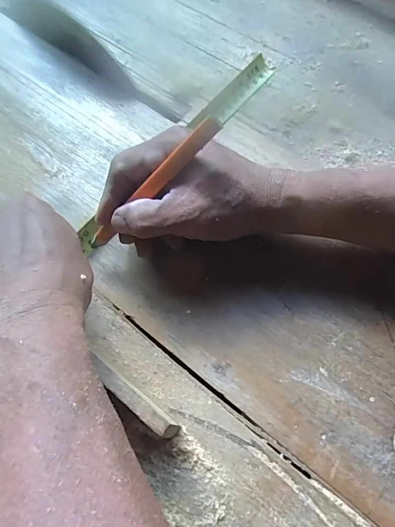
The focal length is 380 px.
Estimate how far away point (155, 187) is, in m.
0.257
